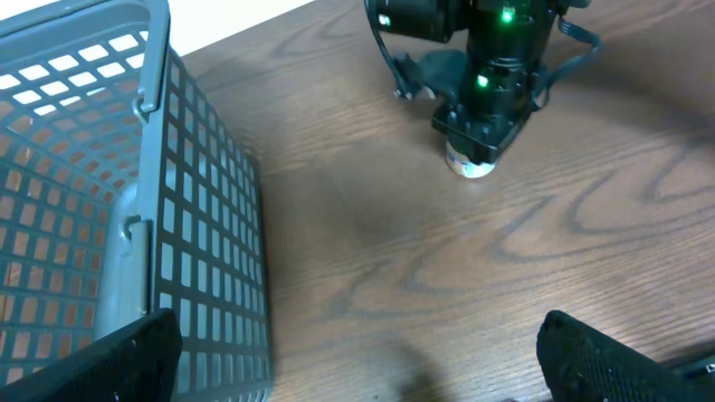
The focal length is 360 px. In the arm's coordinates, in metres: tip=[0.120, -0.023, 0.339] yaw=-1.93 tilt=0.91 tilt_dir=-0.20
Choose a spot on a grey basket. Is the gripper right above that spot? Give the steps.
Grey basket: at (132, 238)
Going straight down, the gripper lands at: (418, 360)
Error right in the image ≈ -0.150 m
Error up in the image ≈ 0.058 m
Image right, in the arm's axes = (cos(yaw), sin(yaw)) = (cos(-1.93), sin(-1.93)) = (-0.352, -0.936)
Image up, in the arm's axes = (-sin(yaw), cos(yaw)) = (0.936, -0.352)
Move = error right * image right + error up * image up = -0.150 * (-0.352, -0.936) + 0.058 * (0.936, -0.352) = (0.107, 0.120) m
Target = tip + move = (0.120, -0.023) + (0.107, 0.120) = (0.227, 0.097) m
Length of the move = sqrt(0.107^2 + 0.120^2) = 0.161 m
Lined up (within 0.02 m)? 0.161 >= 0.02, so no
